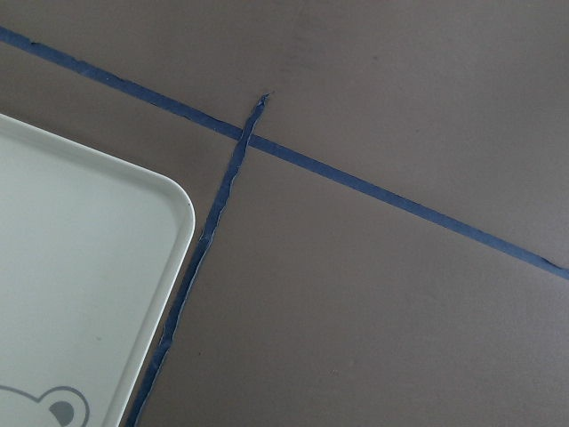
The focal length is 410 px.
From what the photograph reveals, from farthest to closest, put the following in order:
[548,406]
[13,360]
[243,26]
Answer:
[548,406]
[243,26]
[13,360]

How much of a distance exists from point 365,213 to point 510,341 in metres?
0.172

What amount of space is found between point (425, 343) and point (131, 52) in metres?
0.327

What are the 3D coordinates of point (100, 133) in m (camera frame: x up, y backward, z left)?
(0.060, -0.302, 0.134)

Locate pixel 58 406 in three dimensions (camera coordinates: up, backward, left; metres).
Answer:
(-0.128, -0.277, 0.153)

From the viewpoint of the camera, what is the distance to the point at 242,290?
12.35 inches

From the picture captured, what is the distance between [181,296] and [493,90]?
0.329m

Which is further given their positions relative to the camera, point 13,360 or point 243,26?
point 243,26

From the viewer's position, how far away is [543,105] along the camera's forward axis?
391mm

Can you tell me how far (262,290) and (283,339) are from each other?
0.041 metres

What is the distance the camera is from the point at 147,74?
0.313 meters

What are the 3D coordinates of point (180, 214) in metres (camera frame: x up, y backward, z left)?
(0.001, -0.303, 0.077)

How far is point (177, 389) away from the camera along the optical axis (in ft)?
0.974

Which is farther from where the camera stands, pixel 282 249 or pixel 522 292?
pixel 522 292

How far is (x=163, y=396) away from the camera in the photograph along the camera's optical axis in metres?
0.294

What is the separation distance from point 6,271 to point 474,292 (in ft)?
1.184

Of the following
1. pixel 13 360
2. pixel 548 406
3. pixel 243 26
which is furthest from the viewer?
pixel 548 406

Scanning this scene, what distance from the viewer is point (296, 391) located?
315mm

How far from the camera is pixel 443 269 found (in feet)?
1.154

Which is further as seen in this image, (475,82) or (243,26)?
(475,82)

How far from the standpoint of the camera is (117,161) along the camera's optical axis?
0.968 ft

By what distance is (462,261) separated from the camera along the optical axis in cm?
35.7

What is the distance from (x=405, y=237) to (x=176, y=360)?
0.674 feet
